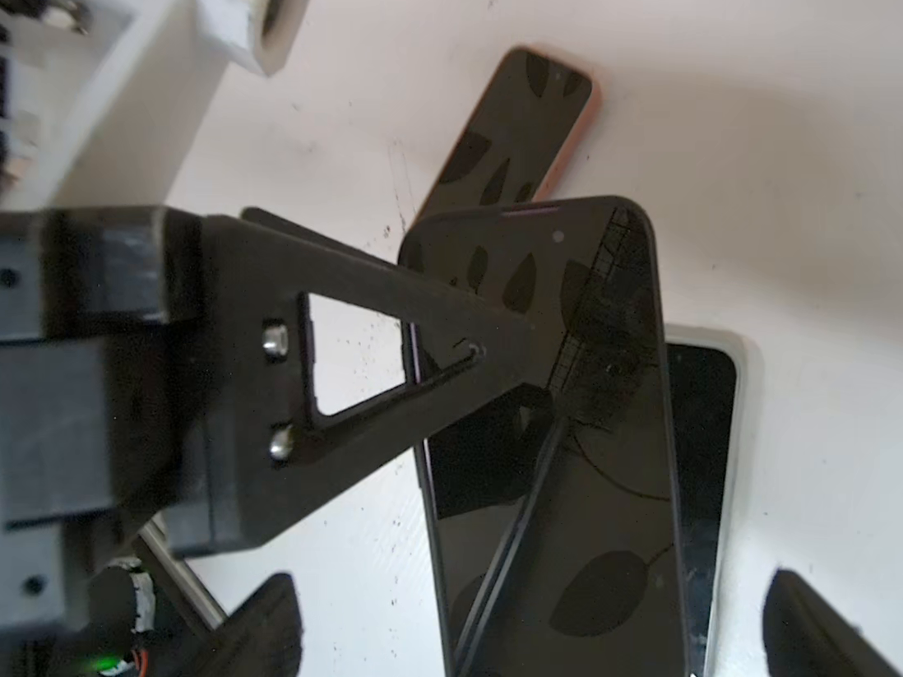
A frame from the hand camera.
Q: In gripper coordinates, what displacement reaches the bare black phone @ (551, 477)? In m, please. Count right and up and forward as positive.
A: (0.007, -0.028, 0.057)
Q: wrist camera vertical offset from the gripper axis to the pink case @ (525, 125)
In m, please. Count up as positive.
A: 0.021
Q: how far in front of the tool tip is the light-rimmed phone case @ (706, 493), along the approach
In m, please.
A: 0.122
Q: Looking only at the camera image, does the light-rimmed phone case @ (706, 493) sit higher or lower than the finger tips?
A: higher
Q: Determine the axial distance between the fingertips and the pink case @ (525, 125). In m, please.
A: 0.278
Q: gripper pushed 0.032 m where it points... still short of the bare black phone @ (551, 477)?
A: yes
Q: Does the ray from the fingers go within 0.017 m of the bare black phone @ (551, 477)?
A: no
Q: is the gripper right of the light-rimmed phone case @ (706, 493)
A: no
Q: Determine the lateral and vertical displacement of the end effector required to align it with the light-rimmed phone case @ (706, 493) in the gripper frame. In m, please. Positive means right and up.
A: (0.080, -0.101)
